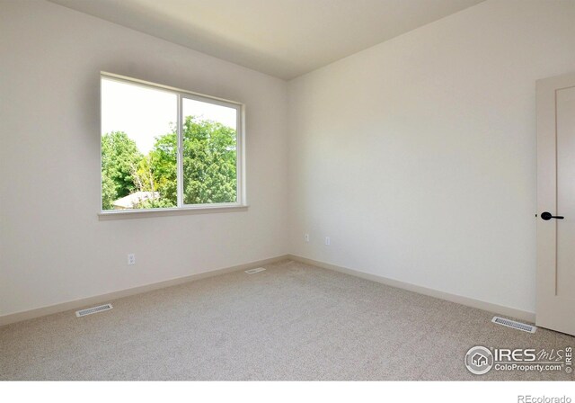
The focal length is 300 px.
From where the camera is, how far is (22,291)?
105 inches

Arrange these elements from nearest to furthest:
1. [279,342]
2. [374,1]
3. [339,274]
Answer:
1. [279,342]
2. [374,1]
3. [339,274]

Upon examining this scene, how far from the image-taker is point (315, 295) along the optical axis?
10.8ft

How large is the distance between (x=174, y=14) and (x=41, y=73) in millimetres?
1355

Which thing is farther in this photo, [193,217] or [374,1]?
[193,217]

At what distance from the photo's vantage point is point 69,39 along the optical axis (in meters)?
2.88

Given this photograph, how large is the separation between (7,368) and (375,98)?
4164 millimetres

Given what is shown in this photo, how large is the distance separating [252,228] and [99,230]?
77.7 inches

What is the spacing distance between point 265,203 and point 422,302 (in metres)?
2.55

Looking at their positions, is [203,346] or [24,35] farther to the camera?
[24,35]

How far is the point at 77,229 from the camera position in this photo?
117 inches

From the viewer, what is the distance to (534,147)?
2.57 metres

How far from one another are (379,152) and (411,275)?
1520mm

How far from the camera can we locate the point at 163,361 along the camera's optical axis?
2016mm

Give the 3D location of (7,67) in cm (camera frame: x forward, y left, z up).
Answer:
(258, 244, 117)

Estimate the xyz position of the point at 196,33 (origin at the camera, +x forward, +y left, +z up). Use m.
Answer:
(3.34, 1.03, 1.89)

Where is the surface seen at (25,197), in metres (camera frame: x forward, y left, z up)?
(2.69, 2.38, 0.04)

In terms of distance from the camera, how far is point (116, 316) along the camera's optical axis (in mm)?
2742

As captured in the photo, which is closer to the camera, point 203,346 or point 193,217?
point 203,346

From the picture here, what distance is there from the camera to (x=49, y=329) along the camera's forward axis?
2480 millimetres

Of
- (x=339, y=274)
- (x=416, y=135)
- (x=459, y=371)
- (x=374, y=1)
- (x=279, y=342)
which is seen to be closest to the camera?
(x=459, y=371)

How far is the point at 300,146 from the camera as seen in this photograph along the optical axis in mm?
4711

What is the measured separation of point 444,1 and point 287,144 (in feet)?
9.01
